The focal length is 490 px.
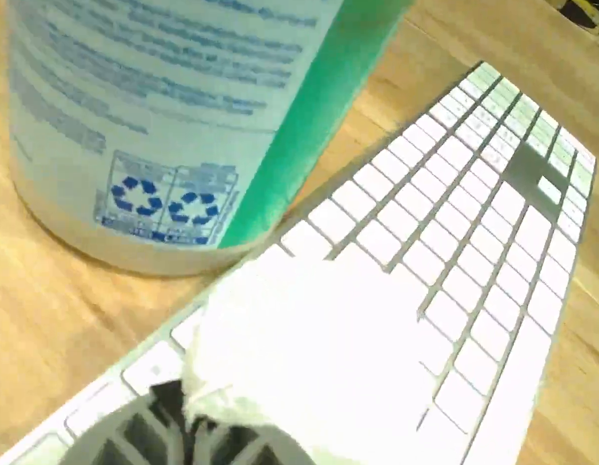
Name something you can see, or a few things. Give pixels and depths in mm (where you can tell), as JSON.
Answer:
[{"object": "blue-green wipe canister", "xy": [175, 16], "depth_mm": 88}, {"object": "white disinfecting wipe", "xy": [315, 327]}]

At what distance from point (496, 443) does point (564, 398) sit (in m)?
0.057

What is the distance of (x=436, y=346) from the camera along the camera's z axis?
178 millimetres

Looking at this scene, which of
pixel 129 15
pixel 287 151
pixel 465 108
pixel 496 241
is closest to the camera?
pixel 129 15

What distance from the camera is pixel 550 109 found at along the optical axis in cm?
41.1

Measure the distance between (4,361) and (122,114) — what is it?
74 mm

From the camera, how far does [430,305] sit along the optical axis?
7.45 inches

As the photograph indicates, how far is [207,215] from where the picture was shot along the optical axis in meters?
0.131

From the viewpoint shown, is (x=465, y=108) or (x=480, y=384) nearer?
(x=480, y=384)

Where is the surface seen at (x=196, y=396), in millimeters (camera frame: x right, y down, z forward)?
(-23, 38, 110)

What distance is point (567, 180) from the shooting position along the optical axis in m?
0.321

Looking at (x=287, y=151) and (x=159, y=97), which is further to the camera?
(x=287, y=151)

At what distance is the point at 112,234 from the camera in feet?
0.436

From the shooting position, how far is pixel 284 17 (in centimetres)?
9.2

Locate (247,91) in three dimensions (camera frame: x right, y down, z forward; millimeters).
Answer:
(-10, -30, 103)

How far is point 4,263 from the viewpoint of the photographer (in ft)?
0.433

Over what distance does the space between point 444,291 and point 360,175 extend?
0.060 meters
